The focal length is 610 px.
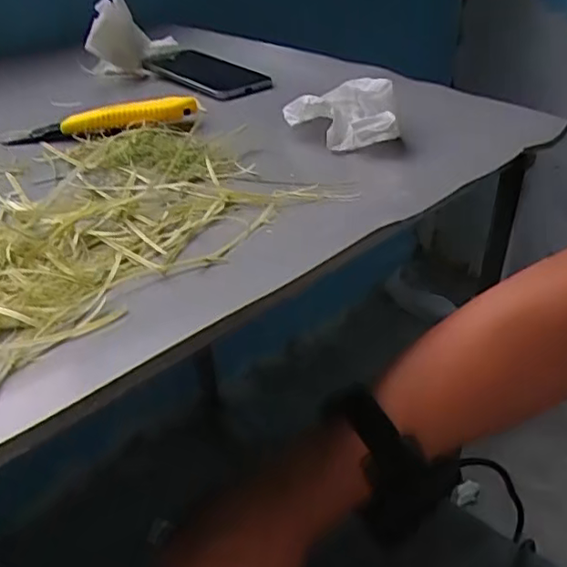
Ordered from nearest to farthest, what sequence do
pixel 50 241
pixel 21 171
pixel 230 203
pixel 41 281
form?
pixel 41 281 < pixel 50 241 < pixel 230 203 < pixel 21 171

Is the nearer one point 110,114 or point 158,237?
point 158,237

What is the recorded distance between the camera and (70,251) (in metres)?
0.381

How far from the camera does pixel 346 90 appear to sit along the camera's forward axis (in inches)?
21.05

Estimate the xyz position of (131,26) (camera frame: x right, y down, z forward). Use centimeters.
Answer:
(-16.8, -28.4, 67.3)

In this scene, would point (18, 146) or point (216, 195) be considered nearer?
point (216, 195)

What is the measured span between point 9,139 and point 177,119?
0.487 ft

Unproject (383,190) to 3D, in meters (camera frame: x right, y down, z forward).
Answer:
(0.070, -0.065, 0.425)

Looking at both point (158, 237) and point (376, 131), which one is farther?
point (376, 131)

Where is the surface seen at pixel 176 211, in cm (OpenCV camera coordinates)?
(-7.4, -4.9, 41.8)

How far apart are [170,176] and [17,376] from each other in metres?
0.228

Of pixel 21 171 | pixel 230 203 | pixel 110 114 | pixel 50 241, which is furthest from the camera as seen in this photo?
pixel 110 114

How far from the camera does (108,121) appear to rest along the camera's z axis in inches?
21.21

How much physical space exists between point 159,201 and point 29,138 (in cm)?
18.5

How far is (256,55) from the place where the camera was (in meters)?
0.762

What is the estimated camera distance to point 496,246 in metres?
0.536

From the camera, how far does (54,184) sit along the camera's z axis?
46.4 cm

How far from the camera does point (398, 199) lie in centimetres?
42.1

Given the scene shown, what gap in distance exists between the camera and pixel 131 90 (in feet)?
2.294

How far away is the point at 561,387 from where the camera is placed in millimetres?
347

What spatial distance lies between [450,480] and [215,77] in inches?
20.77

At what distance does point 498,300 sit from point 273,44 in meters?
0.516
